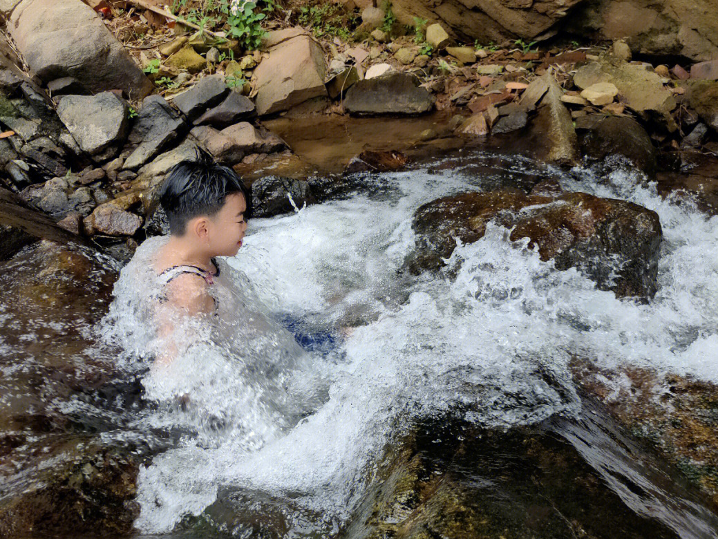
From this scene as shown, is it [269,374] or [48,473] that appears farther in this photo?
[269,374]

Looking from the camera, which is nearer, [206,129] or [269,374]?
[269,374]

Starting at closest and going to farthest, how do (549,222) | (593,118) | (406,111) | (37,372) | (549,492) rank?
1. (549,492)
2. (37,372)
3. (549,222)
4. (593,118)
5. (406,111)

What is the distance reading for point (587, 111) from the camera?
6.13 m

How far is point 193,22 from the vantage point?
855cm

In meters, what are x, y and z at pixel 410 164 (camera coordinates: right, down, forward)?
(0.62, -1.26, 6.13)

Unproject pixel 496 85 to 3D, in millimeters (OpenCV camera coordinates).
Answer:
(1950, -2612, 7212)

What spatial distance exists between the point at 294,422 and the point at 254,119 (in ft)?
18.1

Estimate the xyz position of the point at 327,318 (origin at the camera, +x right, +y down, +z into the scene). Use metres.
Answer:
(-0.24, 0.37, 3.80)

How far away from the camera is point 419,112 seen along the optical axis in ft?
24.0

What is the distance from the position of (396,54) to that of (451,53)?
89cm

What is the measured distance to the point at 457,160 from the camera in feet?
20.0

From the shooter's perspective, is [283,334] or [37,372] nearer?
[37,372]

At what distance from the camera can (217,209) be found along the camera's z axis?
2622 millimetres

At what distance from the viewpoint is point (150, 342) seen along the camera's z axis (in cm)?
289

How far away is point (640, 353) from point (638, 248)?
0.92 meters

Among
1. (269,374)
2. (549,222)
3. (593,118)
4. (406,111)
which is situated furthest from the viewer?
(406,111)

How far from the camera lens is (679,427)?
7.83 feet

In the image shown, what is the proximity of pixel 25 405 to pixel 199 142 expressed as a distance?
5.03 m

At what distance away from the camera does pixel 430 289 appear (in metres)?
3.78

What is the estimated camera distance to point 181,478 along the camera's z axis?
7.38ft

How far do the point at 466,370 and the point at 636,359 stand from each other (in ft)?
3.33

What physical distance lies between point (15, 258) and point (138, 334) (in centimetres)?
133
